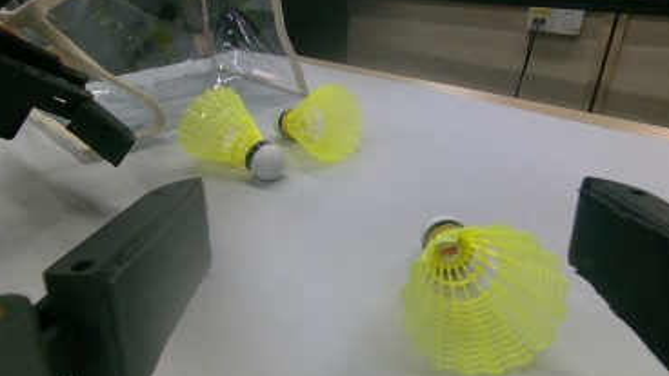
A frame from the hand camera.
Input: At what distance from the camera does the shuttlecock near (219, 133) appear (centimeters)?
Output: 29.4 cm
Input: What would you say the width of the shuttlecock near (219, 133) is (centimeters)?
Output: 4.6 cm
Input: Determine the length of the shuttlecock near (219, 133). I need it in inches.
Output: 2.6 in
